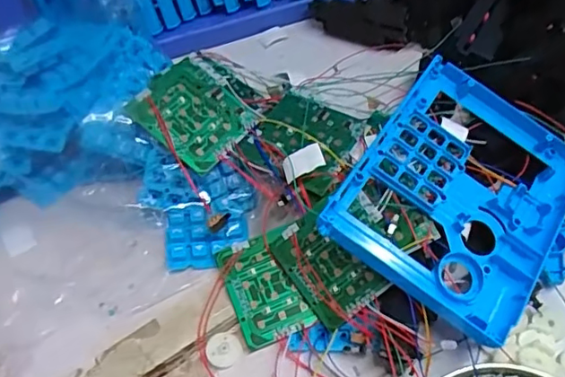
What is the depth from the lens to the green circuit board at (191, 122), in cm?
39.7
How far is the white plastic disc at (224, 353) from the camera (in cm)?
36.7
